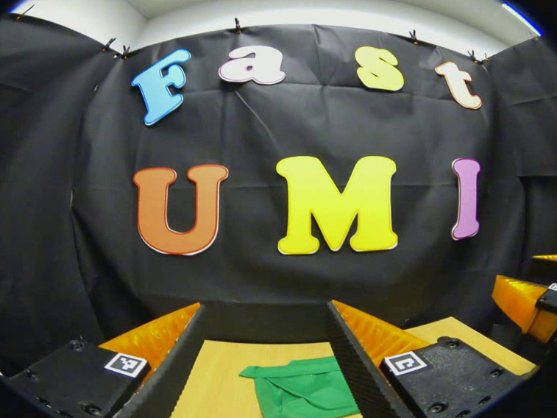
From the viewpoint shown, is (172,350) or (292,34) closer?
(172,350)

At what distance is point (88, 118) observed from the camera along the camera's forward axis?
597mm

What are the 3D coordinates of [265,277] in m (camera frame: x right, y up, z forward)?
(-0.034, -0.207, 0.605)

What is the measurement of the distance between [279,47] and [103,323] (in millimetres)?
1325

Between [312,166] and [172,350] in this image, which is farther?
[312,166]

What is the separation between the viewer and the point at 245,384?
0.406m

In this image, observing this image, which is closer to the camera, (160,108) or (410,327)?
(410,327)

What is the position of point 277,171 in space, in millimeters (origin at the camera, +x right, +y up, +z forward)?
(-2, 115, 624)

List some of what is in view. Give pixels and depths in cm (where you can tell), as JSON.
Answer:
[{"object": "green shirt", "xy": [306, 388], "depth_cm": 38.5}, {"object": "wooden table", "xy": [218, 412]}, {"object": "black cloth wall", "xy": [313, 125], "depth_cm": 63.4}]

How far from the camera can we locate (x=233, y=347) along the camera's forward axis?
579 mm

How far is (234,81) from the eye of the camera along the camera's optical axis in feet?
2.158

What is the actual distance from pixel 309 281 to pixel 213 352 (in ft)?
1.214

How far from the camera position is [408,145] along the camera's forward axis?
618 millimetres

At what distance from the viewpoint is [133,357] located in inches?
2.43

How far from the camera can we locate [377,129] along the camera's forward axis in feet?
2.059

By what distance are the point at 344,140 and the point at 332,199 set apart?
198mm

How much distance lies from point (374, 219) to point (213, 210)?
44.1 centimetres

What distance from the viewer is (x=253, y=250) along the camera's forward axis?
615 millimetres
